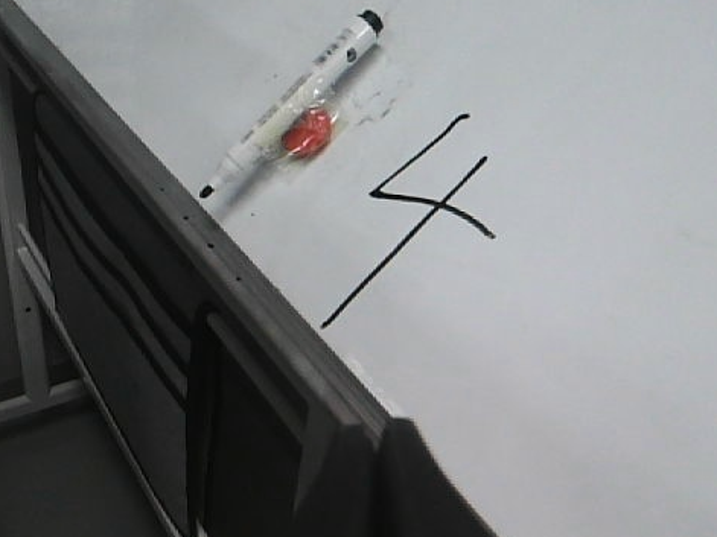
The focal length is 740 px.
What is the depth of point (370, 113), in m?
0.384
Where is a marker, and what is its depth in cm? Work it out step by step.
Position in the image: (358, 37)
Edge pixels: (212, 192), (378, 16)
Size in pixels = √((378 − 212)² + (192 − 16)²) = 242 px
Physical size ≈ 13.1 cm
Distance = focal length × physical size ÷ size in pixels = 740 × 13.1 ÷ 242 = 40.1 cm
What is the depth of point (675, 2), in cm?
32.5
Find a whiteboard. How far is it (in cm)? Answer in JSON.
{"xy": [624, 368], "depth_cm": 26.9}
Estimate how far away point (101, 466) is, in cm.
128.8
